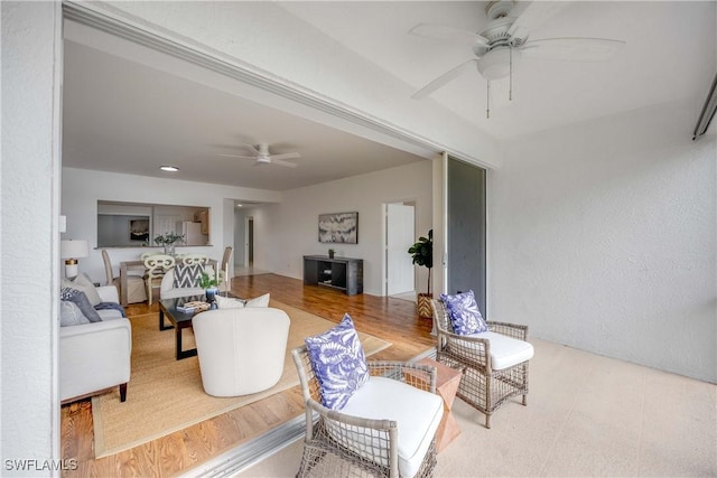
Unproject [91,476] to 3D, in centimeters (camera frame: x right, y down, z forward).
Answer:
(-137, 122, 149)

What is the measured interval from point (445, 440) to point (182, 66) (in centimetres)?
260

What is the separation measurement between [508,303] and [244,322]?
3388mm

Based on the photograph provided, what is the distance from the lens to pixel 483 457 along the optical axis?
5.50 feet

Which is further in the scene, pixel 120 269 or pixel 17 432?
pixel 120 269

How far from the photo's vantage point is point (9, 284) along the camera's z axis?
954 millimetres

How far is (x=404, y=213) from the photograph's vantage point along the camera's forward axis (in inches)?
246

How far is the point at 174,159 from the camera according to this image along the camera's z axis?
4.69m

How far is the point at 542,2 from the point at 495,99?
1.18 metres

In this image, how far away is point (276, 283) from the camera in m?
7.07

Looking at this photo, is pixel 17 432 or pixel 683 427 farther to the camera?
pixel 683 427

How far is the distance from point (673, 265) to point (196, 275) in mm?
5821

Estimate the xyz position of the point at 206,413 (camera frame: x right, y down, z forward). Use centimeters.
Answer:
(-106, 122, 203)

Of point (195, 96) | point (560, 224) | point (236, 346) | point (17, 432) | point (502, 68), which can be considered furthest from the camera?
point (560, 224)

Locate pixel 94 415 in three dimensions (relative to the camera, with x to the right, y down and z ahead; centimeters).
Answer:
(-181, 121, 199)

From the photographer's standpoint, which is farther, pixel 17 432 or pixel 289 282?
pixel 289 282

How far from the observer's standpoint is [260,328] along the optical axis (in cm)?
219

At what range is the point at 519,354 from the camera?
6.95 ft

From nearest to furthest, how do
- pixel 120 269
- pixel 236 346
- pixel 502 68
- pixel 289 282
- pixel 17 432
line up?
1. pixel 17 432
2. pixel 502 68
3. pixel 236 346
4. pixel 120 269
5. pixel 289 282

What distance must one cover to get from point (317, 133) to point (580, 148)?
305 cm

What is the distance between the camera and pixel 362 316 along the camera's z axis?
4430mm

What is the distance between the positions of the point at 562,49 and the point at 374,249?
14.9ft

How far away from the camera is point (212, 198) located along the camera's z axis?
686cm
